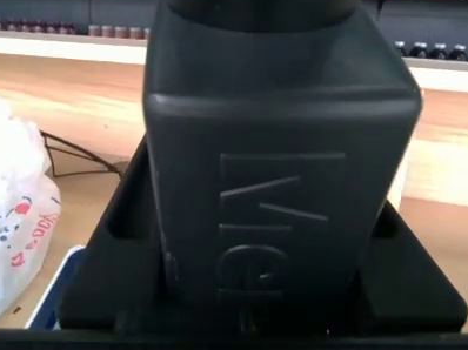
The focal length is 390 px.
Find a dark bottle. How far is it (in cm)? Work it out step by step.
Position in the image: (266, 120)
Opposite edges: (145, 117), (416, 117)
Size in pixels = 416 − 145 = 271 px
Actual size ≈ 3.5 cm
Distance = focal length × actual size ÷ size in pixels = 390 × 3.5 ÷ 271 = 5.0 cm
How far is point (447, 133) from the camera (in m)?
0.442
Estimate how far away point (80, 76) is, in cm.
56.8
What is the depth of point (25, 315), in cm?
28.7
